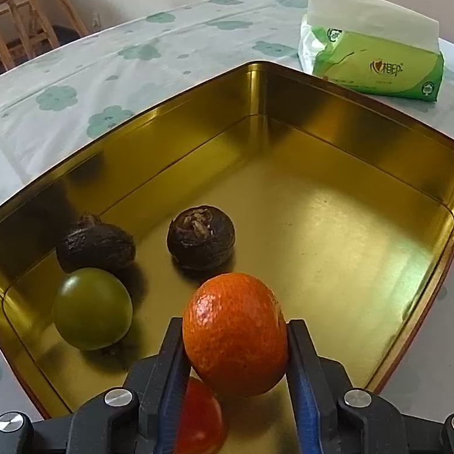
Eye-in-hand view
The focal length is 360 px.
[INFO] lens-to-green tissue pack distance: 0.277 meters
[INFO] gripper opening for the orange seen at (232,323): 0.030 meters
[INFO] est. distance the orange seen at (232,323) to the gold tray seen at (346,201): 0.148 meters
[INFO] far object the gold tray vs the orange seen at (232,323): the gold tray
